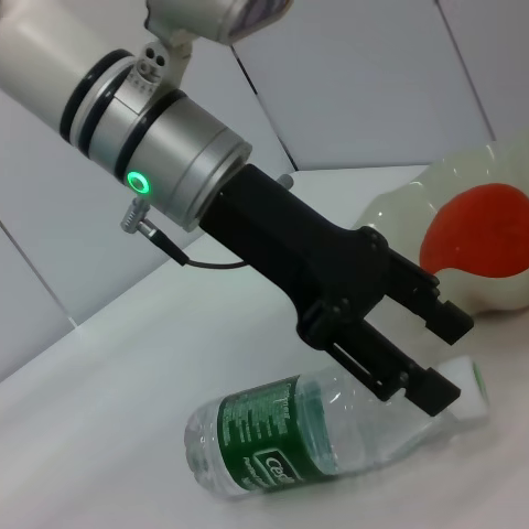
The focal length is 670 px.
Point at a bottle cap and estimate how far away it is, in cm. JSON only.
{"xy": [461, 369], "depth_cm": 35.5}
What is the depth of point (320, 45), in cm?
77.6
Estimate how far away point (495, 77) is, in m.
0.602
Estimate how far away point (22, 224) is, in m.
0.867
